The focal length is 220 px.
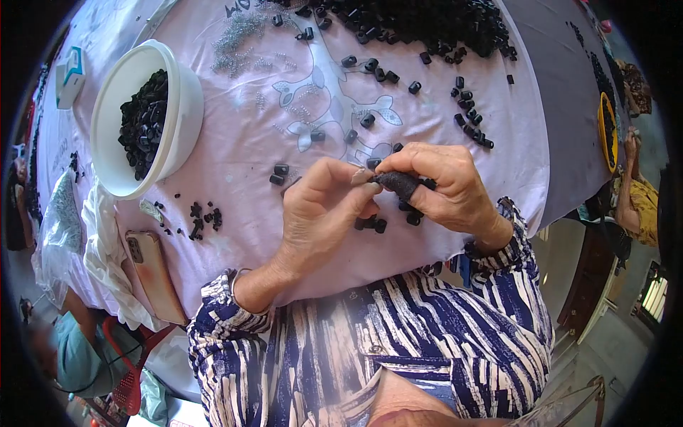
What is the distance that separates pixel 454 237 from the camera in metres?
0.264

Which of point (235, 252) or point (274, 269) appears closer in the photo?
point (274, 269)

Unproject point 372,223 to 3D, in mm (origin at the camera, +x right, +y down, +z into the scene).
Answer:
(39, 4, 246)

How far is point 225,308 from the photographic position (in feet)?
0.677

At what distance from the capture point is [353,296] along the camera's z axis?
0.885 feet

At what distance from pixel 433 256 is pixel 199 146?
31.7 cm

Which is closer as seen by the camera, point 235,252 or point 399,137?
point 399,137

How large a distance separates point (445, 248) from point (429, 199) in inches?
5.21

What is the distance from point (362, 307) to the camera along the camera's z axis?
0.827 ft

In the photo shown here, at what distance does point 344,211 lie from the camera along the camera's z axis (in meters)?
0.187

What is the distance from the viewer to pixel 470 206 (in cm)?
15.4

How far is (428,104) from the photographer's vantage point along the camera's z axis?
0.683 ft

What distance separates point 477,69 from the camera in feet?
0.627

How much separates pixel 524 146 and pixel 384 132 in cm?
23.1

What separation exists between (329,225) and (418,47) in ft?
0.762

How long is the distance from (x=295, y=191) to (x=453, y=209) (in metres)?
0.130

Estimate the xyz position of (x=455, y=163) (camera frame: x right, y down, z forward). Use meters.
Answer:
(0.087, -0.042, 0.142)

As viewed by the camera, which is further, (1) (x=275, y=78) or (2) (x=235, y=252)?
(2) (x=235, y=252)

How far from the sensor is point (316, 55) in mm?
183

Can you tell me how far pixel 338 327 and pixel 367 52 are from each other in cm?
31.5

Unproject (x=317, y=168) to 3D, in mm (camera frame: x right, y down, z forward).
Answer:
(-17, -42, 176)
